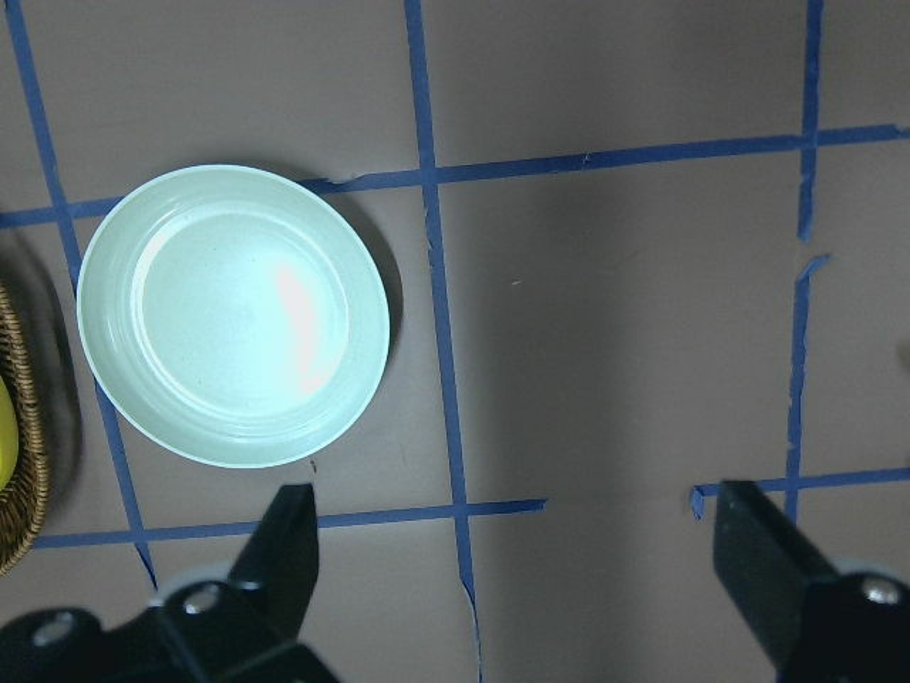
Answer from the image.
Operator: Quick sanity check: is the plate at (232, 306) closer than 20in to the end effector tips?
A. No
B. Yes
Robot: B. Yes
